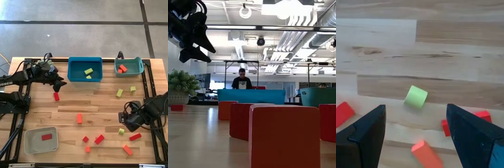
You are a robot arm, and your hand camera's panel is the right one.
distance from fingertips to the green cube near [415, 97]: 14.5 centimetres
